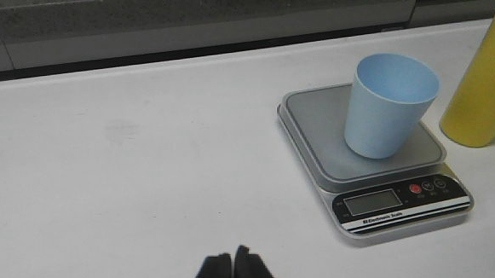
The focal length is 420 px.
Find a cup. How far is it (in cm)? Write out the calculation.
Position in the image: (394, 87)
Opposite edges: (376, 158), (403, 55)
Apparent span = √((403 − 376)² + (158 − 55)²) = 106 px
Physical span ≈ 10.0 cm
Distance = focal length × physical span ÷ apparent span = 420 × 10.0 ÷ 106 = 39.6 cm
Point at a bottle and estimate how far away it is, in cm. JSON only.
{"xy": [472, 119], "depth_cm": 47.7}
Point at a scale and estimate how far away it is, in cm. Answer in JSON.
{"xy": [405, 194], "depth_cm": 42.4}
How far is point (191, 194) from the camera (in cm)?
44.1
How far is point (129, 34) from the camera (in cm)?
55.6
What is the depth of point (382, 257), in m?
0.399
